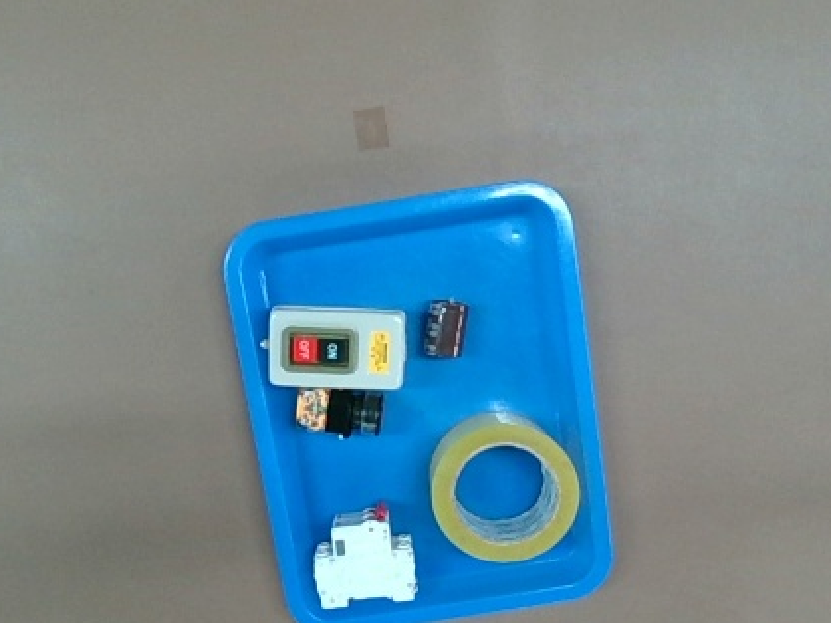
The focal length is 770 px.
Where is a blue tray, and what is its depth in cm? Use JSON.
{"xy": [492, 249], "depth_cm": 60.0}
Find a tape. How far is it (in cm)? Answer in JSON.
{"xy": [532, 532], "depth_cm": 59.6}
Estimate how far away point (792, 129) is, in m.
0.587
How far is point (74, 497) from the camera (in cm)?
63.1
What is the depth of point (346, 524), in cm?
60.2
